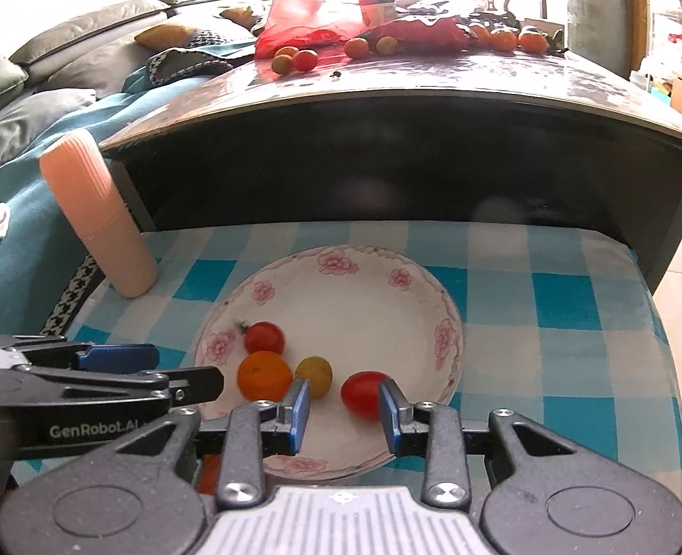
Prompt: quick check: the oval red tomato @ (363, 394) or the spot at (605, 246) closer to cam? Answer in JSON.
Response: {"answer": "oval red tomato @ (363, 394)"}

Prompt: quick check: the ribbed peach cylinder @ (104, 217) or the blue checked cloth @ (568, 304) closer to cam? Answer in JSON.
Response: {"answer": "blue checked cloth"}

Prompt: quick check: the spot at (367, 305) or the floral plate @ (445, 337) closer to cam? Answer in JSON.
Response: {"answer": "floral plate @ (445, 337)"}

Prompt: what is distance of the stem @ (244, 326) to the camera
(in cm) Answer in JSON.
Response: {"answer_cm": 26.4}

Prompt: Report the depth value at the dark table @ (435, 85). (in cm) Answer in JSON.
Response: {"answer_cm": 22.7}

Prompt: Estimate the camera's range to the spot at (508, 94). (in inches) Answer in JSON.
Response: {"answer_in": 8.2}

